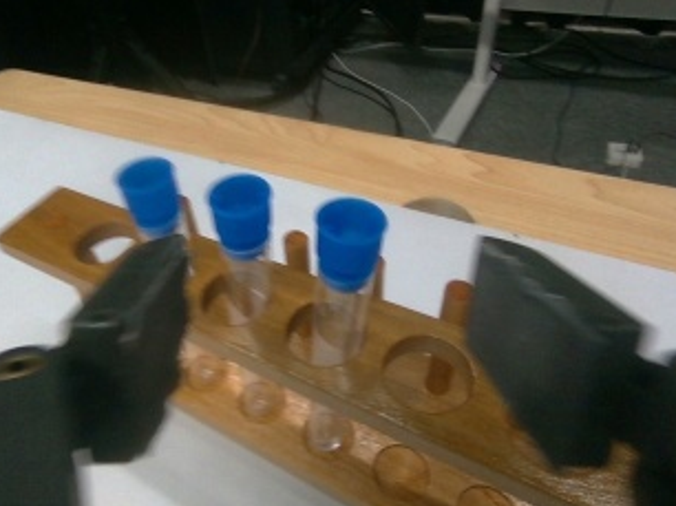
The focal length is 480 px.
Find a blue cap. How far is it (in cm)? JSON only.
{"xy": [350, 217], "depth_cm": 11.2}
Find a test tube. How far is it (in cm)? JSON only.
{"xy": [239, 195], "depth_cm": 12.4}
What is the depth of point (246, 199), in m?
0.123
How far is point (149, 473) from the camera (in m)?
0.199
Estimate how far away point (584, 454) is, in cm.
6.7
